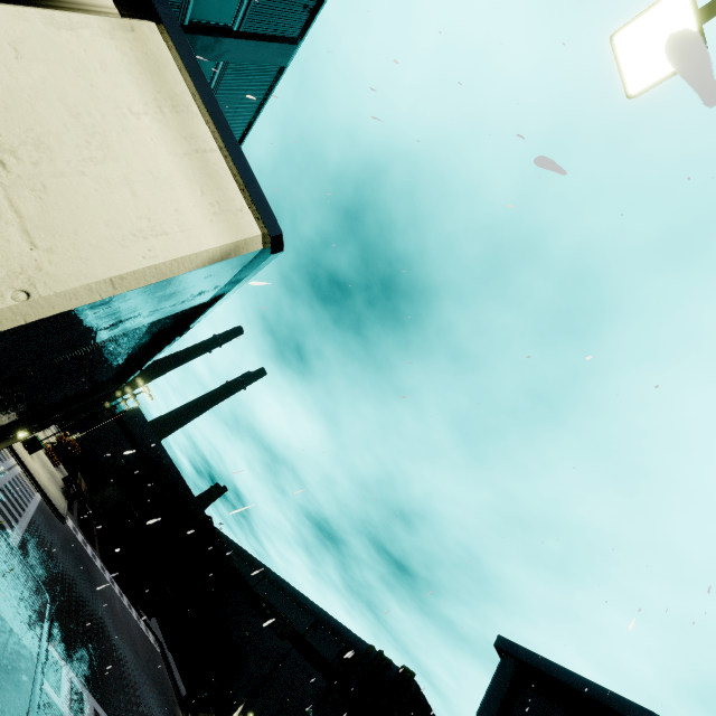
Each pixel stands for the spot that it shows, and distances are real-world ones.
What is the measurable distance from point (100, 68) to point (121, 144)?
0.28m

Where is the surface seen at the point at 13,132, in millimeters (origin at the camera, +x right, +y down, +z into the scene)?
(-1082, -709, 1126)

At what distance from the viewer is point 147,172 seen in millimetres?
1348

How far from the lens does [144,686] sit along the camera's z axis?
20.6 meters

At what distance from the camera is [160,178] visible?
1.37m

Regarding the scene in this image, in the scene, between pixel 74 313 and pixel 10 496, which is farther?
pixel 10 496

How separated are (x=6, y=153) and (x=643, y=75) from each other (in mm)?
5543

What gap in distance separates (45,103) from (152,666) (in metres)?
36.1

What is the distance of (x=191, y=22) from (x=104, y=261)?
13.3m

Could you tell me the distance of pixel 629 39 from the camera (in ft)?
12.5

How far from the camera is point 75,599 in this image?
18734mm

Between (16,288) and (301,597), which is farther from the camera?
(301,597)

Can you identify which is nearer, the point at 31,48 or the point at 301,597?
the point at 31,48

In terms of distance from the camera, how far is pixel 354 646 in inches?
1051

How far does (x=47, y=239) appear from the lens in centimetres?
114

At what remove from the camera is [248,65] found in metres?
12.6

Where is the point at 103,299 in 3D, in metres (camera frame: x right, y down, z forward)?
(-0.89, -0.21, 1.25)

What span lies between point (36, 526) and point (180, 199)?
90.9 ft

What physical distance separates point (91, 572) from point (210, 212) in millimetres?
34727

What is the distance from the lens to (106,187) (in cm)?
126

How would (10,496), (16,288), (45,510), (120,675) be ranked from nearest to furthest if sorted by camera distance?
(16,288) → (120,675) → (10,496) → (45,510)

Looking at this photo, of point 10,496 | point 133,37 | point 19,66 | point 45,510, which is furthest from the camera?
point 45,510

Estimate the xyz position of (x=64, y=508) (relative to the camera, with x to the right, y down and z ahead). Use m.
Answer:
(-24.15, 12.37, 29.44)
